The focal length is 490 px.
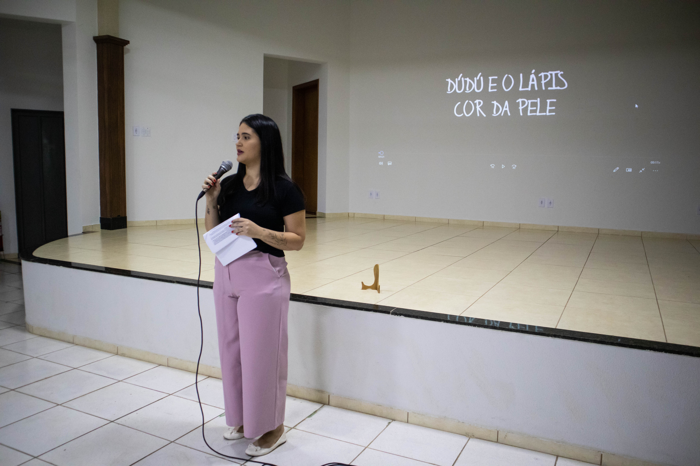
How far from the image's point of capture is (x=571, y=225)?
646 centimetres

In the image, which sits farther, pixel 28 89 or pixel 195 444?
pixel 28 89

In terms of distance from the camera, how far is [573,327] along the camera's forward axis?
230 cm

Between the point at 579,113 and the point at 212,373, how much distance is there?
5618 millimetres

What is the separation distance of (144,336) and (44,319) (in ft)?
3.06

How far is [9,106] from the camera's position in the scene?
249 inches

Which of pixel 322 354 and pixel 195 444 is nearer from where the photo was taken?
pixel 195 444

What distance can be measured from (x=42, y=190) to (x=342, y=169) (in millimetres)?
4260

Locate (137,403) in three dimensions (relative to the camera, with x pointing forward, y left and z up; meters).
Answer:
(2.42, 1.04, -0.84)

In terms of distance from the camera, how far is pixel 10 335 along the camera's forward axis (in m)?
3.40

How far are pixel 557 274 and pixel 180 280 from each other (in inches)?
103

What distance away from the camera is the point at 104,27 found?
5.50 meters

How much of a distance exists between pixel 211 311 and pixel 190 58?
4.68m

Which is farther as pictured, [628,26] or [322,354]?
[628,26]

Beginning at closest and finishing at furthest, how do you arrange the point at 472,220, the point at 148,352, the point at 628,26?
the point at 148,352
the point at 628,26
the point at 472,220

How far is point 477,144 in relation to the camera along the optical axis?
6961mm

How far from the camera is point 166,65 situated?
20.1 feet

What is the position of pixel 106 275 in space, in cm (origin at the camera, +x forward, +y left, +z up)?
(309, 153, -27)

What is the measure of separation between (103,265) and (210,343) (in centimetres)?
131

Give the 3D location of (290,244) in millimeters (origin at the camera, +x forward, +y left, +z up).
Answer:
(1839, 222, -41)

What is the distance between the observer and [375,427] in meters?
2.23

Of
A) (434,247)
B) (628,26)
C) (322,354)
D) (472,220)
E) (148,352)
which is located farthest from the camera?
(472,220)

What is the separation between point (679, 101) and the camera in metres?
5.80
